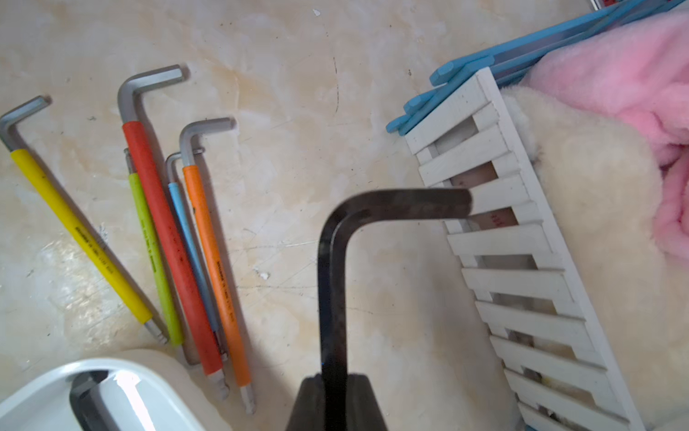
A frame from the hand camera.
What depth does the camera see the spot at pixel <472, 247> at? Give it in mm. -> ~265 millimetres
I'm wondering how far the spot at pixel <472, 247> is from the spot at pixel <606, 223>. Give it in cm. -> ~8.7 centimetres
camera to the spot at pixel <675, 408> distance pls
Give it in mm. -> ~231 millimetres
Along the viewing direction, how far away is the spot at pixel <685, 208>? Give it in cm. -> ~20.4 centimetres
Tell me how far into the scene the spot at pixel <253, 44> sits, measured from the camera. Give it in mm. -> ~269 millimetres
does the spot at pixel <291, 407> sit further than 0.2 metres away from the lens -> Yep
